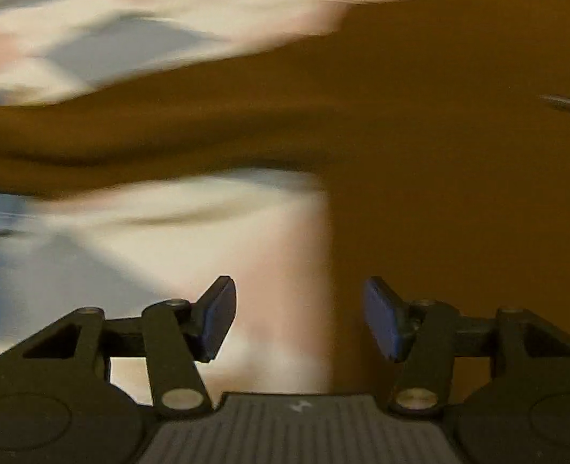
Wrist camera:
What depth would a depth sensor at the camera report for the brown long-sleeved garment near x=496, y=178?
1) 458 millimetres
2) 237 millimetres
2)
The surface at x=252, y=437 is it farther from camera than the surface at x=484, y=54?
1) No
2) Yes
1)
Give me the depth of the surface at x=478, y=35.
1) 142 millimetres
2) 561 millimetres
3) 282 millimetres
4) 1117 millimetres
3)
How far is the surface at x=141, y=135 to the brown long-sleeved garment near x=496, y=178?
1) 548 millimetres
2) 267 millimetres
2)
